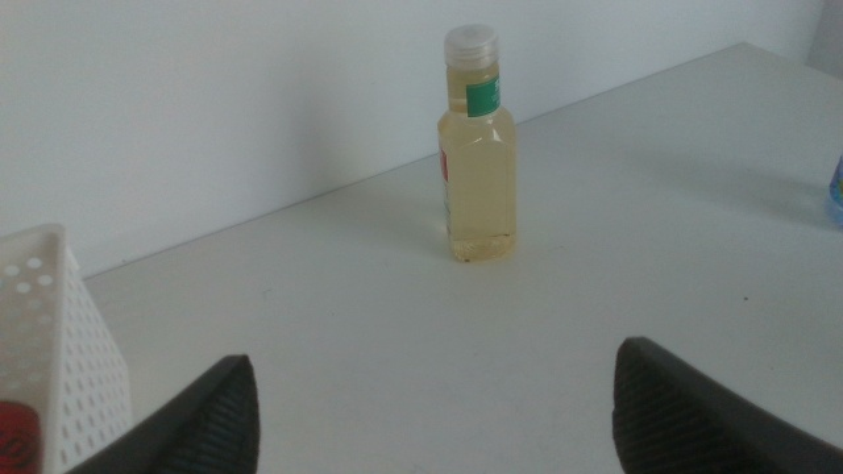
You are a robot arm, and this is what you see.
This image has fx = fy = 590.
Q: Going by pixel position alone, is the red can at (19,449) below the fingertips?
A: Yes.
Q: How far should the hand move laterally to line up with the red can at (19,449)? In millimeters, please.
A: Roughly 275 millimeters left.
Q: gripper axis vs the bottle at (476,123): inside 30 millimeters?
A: No.
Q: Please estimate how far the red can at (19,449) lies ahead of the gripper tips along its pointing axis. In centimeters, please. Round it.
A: Around 22 centimeters to go.
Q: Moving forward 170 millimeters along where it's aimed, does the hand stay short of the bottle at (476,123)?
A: Yes.
